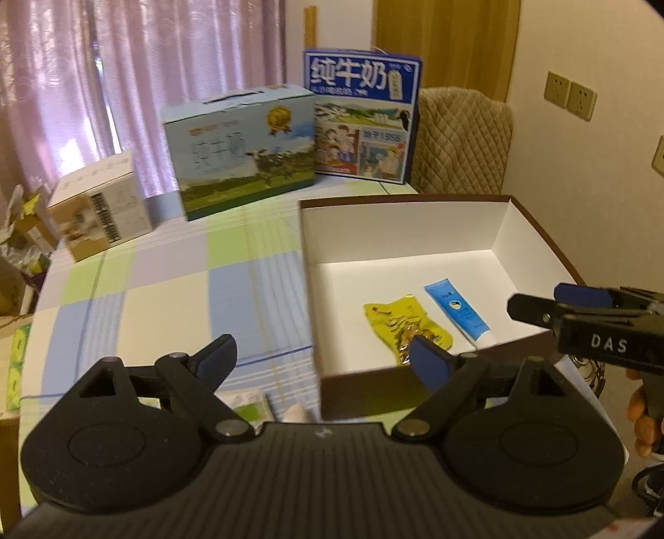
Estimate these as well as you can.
Work out whether point [113, 114] or point [202, 276] is the more distant one. Use a full sentence. Answer: Given point [113, 114] and point [202, 276], the farther one from the lens is point [113, 114].
From the camera, how far is point [275, 132]? Use a full sentence. Answer: The range from the camera to point [275, 132] is 524 millimetres.
Is point [122, 111] more distant from the camera than 500 millimetres? Answer: Yes
